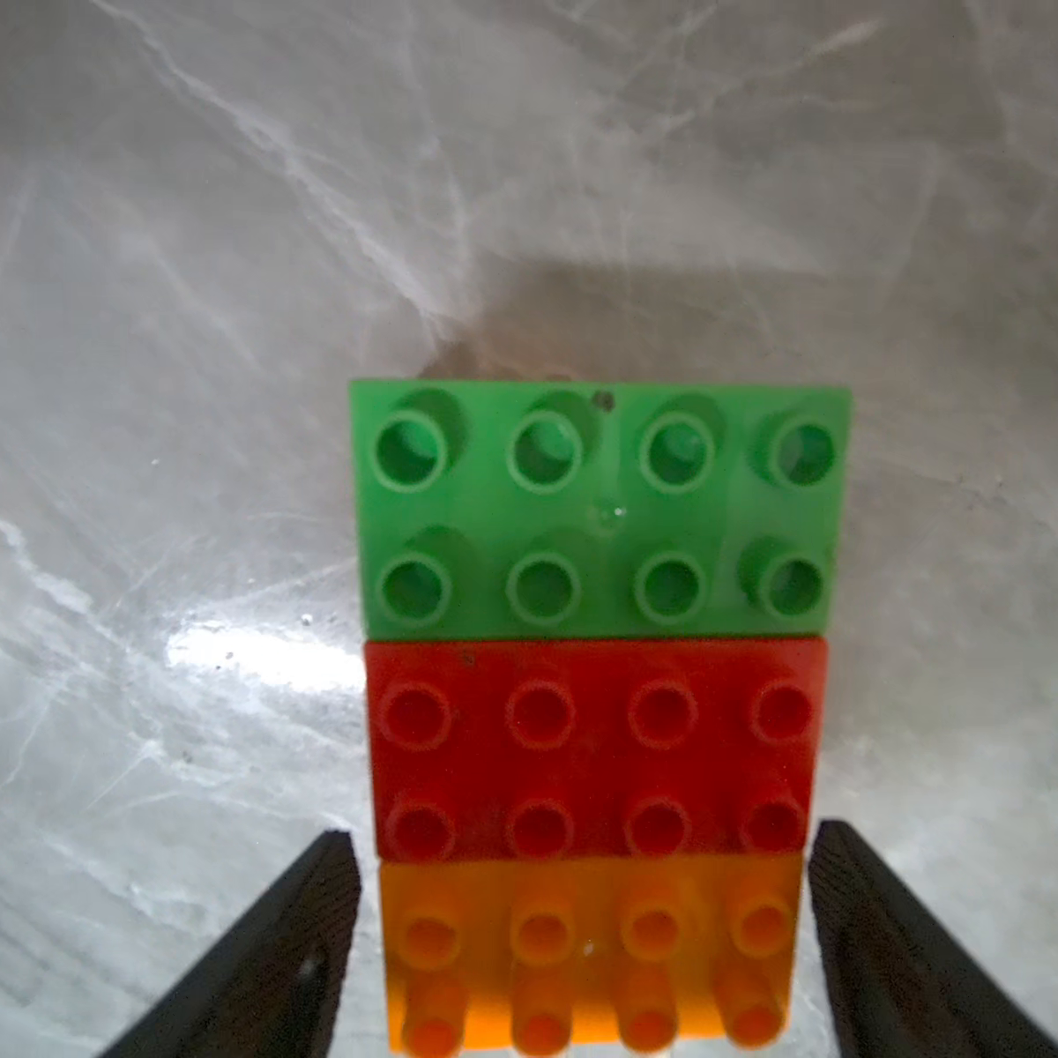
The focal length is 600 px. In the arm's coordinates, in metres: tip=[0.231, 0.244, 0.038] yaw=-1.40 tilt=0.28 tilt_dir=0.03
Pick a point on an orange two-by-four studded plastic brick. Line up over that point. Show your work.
Orange two-by-four studded plastic brick: pixel (589, 954)
Spot straight below the gripper: (571, 865)
Offset right in the picture ~ 0.002 m
Offset up in the picture ~ -0.006 m
Picture right, in the arm's axes = (cos(yaw), sin(yaw)) = (cos(-1.40), sin(-1.40)) = (0.170, -0.985)
Picture up, in the arm's axes = (-sin(yaw), cos(yaw)) = (0.985, 0.170)
Move = offset right * picture right + offset up * picture up = 0.002 * (0.170, -0.985) + (-0.006) * (0.985, 0.170) = (-0.006, -0.003) m
New position = tip + move = (0.231, 0.244) + (-0.006, -0.003) = (0.225, 0.241) m
Length of the move = sqrt((-0.006)**2 + (-0.003)**2) = 0.007 m
Lined up before moving (within 0.02 m)? 0.007 < 0.02, so yes
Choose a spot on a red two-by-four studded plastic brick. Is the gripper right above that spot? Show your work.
Red two-by-four studded plastic brick: pixel (593, 751)
Spot straight below the gripper: (571, 865)
Offset right in the picture ~ 0.002 m
Offset up in the picture ~ 0.024 m
Picture right, in the arm's axes = (cos(yaw), sin(yaw)) = (cos(-1.40), sin(-1.40)) = (0.170, -0.985)
Picture up, in the arm's axes = (-sin(yaw), cos(yaw)) = (0.985, 0.170)
Move = offset right * picture right + offset up * picture up = 0.002 * (0.170, -0.985) + 0.024 * (0.985, 0.170) = (0.024, 0.002) m
New position = tip + move = (0.231, 0.244) + (0.024, 0.002) = (0.255, 0.246) m
Length of the move = sqrt(0.024**2 + 0.002**2) = 0.024 m
Lined up (within 0.02 m)? 0.024 >= 0.02, so no
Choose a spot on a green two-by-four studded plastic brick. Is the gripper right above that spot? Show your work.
Green two-by-four studded plastic brick: pixel (601, 509)
Spot straight below the gripper: (571, 865)
Offset right in the picture ~ 0.002 m
Offset up in the picture ~ 0.055 m
Picture right, in the arm's axes = (cos(yaw), sin(yaw)) = (cos(-1.40), sin(-1.40)) = (0.170, -0.985)
Picture up, in the arm's axes = (-sin(yaw), cos(yaw)) = (0.985, 0.170)
Move = offset right * picture right + offset up * picture up = 0.002 * (0.170, -0.985) + 0.055 * (0.985, 0.170) = (0.055, 0.007) m
New position = tip + move = (0.231, 0.244) + (0.055, 0.007) = (0.286, 0.251) m
Length of the move = sqrt(0.055**2 + 0.007**2) = 0.055 m
Lined up (within 0.02 m)? 0.055 >= 0.02, so no
